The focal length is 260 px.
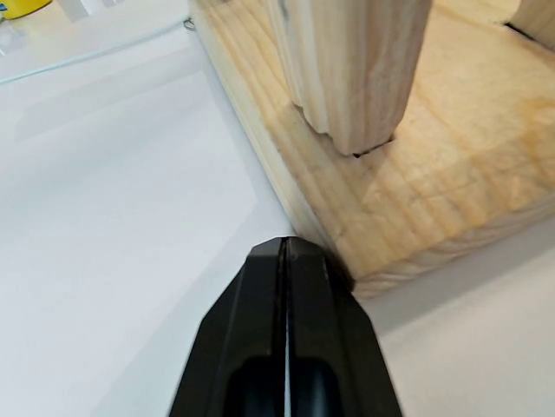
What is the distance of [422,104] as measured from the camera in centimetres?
9.0

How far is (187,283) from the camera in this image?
0.099m

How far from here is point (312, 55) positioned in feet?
0.217

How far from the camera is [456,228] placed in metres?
0.069

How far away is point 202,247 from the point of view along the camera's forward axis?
106mm

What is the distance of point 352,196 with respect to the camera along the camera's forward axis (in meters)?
0.077

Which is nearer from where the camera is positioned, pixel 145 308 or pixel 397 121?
pixel 397 121

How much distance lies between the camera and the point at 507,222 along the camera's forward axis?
0.077 meters

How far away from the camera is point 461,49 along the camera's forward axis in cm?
10.3

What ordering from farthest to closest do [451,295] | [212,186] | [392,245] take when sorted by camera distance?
1. [212,186]
2. [451,295]
3. [392,245]

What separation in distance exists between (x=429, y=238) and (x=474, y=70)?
7.4 centimetres

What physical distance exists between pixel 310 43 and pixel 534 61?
102 mm

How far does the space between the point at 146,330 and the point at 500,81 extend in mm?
154

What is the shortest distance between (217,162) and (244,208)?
33 millimetres

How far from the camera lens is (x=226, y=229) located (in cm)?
10.9

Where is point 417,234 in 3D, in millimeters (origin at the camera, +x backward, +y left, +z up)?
(-69, -35, -2)

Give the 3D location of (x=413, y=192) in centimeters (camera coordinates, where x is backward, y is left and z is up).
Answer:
(-7.6, -3.7, 1.0)

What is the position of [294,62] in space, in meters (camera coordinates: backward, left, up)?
(-0.076, -0.003, 0.047)

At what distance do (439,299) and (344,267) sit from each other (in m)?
0.044

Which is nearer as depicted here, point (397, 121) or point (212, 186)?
point (397, 121)

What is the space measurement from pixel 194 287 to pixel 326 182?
6.1 centimetres

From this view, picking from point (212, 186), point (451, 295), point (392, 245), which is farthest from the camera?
point (212, 186)

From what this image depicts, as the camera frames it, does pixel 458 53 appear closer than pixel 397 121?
No
